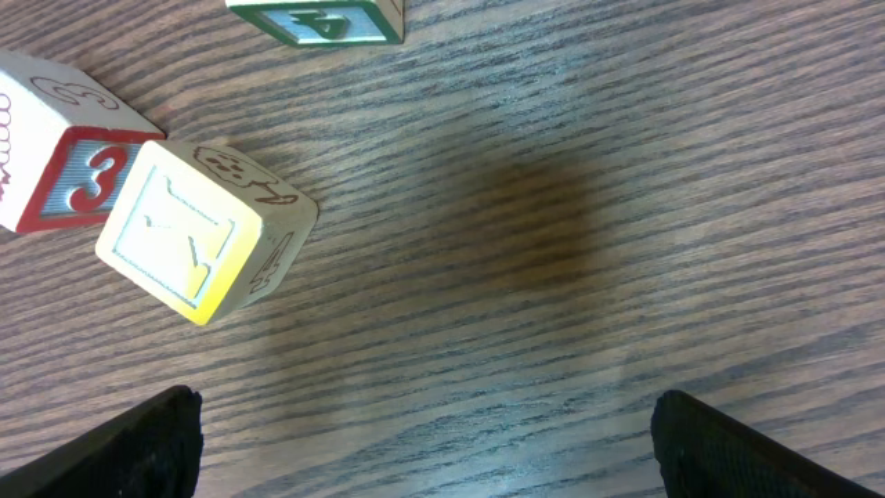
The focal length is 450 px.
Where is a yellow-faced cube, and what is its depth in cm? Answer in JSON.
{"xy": [201, 249], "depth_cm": 9.4}
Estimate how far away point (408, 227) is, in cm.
11.9
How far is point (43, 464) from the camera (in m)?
0.063
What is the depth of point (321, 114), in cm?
11.7
